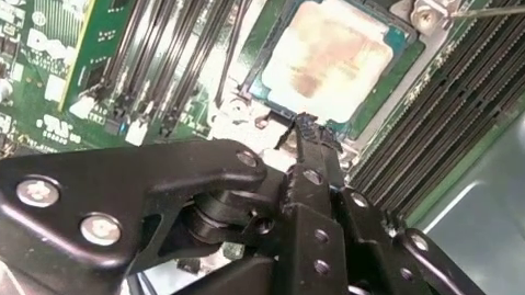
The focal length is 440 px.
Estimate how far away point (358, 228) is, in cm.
11.2
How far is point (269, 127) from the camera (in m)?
0.194
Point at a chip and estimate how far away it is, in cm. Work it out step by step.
Position in the image: (329, 54)
Opposite edges: (296, 111), (360, 10)
Size in pixels = √((360 − 296)² + (111 − 10)²) = 120 px
Actual size ≈ 4.8 cm
Depth = focal length × actual size / size in pixels = 440 × 4.8 / 120 = 17.6 cm
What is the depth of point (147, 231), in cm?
9.5
